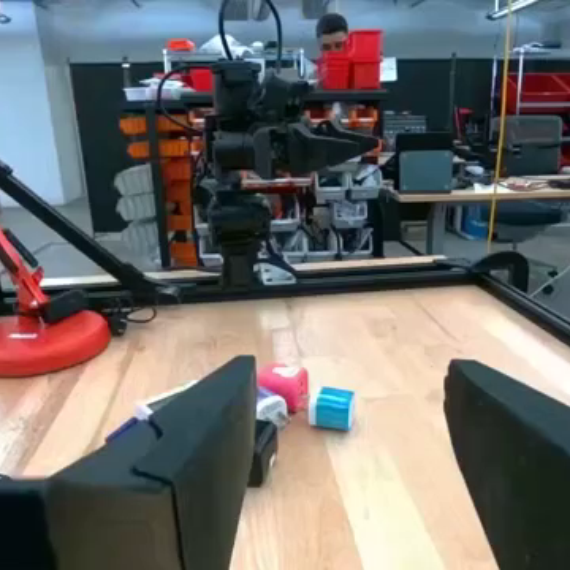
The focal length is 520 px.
Find how much the pink charger @ (282, 379) is above or below the end effector axis, per the wrist camera.
A) down by 17.2 cm
B) up by 17.2 cm
A
Forward distance along the gripper's pointing direction, fingertips to the pink charger @ (282, 379)?
A) 29.4 cm
B) 14.1 cm
A
Can you confirm the pink charger @ (282, 379) lies to the right of the end effector?
A) Yes
B) No
B
